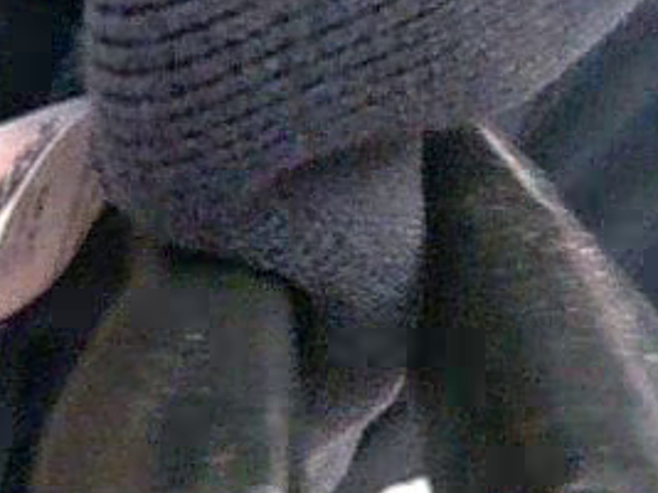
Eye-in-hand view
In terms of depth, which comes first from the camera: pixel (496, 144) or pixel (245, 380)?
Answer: Pixel (245, 380).
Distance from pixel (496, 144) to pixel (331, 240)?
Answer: 20 mm.
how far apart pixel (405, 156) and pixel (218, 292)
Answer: 16 mm.
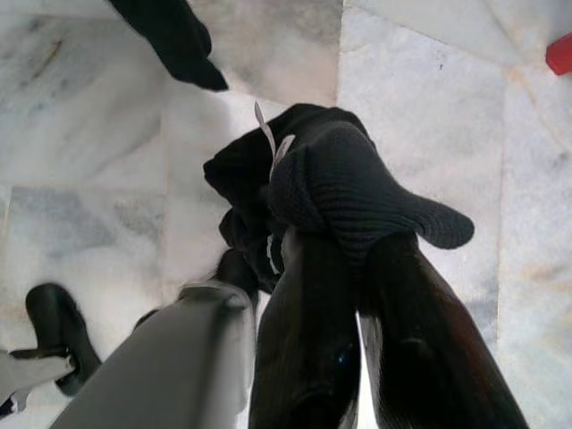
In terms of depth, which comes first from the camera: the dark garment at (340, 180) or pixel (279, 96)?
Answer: The dark garment at (340, 180).
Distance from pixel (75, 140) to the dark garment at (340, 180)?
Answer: 692 mm.
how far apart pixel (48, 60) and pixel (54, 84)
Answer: 47 mm.
